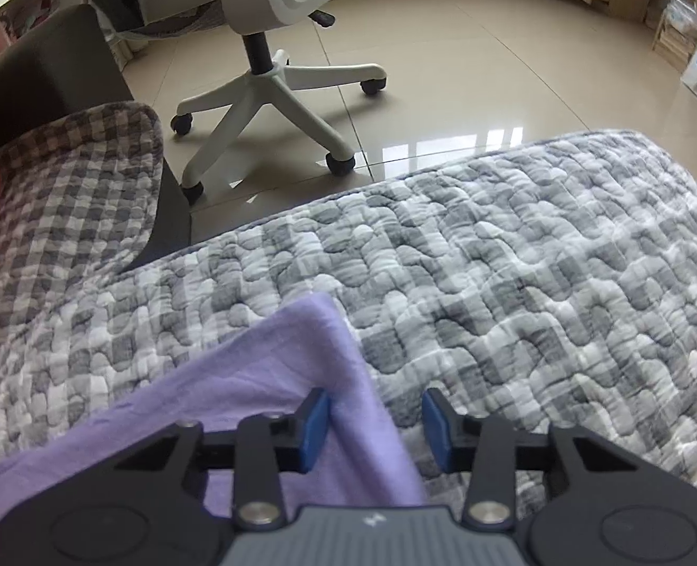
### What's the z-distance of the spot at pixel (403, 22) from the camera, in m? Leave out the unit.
1.226

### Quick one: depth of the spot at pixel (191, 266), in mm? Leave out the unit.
225

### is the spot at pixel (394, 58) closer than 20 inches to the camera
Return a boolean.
False

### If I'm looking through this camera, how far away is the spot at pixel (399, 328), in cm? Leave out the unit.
18.3

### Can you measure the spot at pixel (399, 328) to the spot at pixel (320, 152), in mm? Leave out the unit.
742

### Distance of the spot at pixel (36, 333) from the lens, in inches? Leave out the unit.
8.2

